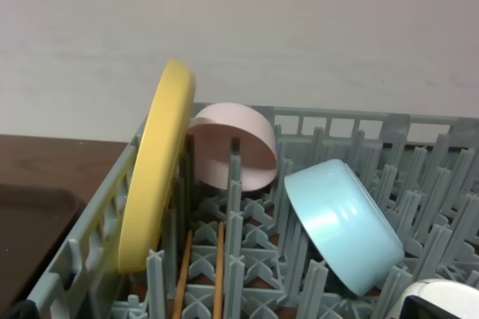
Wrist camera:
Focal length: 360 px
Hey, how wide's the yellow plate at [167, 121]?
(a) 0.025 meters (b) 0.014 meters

a

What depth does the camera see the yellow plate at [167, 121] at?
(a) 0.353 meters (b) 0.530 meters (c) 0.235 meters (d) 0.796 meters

c

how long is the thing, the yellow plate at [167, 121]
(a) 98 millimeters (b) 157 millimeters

b

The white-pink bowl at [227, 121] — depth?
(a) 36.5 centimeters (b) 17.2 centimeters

a

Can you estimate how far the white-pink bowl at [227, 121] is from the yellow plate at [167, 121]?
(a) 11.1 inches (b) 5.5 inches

b

